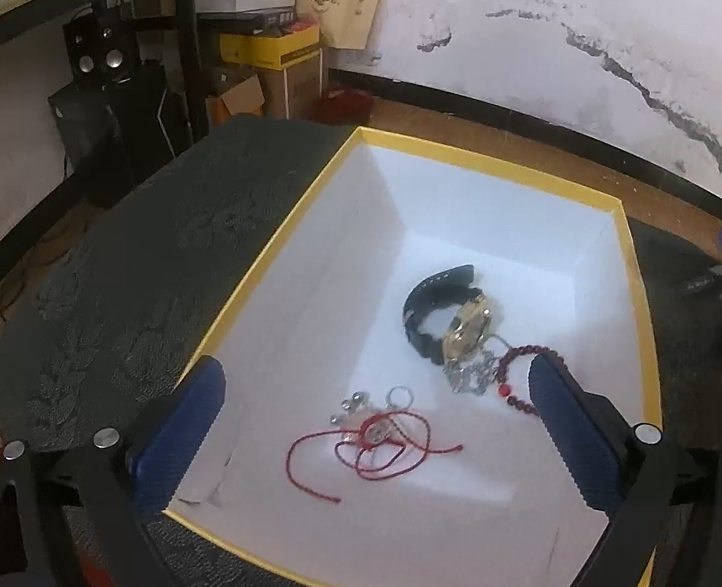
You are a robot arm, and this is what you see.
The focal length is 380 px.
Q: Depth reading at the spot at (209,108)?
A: About 0.947 m from the camera.
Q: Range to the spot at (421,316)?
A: The camera is 0.305 m from the spot at (421,316).
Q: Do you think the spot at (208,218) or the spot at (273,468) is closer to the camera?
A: Closer: the spot at (273,468)
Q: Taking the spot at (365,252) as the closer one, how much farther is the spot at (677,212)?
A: Around 0.842 m, I think.
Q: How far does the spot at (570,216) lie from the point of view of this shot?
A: It's about 0.288 m away.
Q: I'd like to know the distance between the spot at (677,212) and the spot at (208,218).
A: They're about 1.769 m apart.
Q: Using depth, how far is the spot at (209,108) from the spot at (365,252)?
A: My estimate is 0.895 m.
